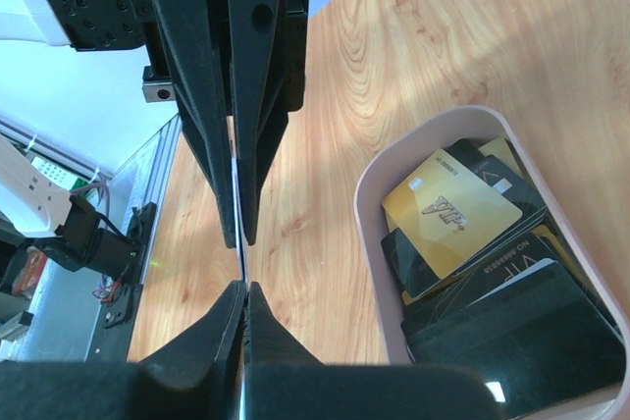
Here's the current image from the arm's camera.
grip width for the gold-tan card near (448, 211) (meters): 0.053
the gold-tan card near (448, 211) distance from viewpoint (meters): 0.252
